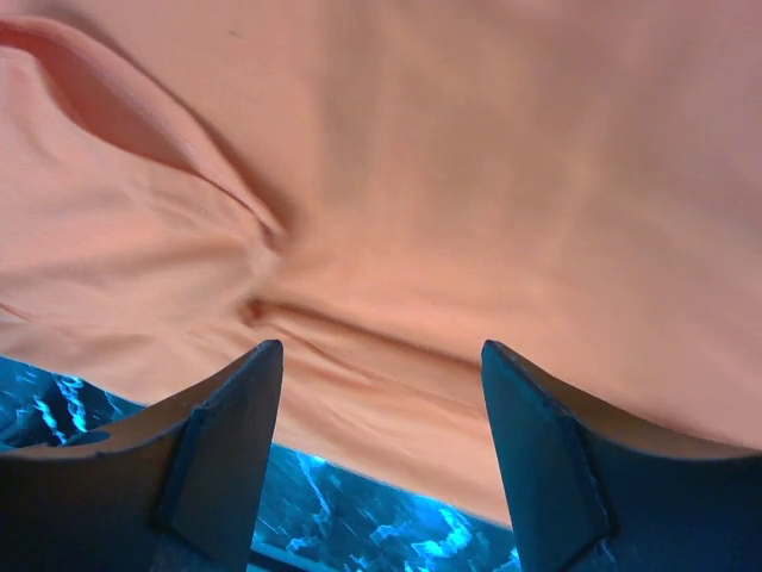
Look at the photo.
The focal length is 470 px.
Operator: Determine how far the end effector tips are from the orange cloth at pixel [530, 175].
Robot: approximately 0.087m
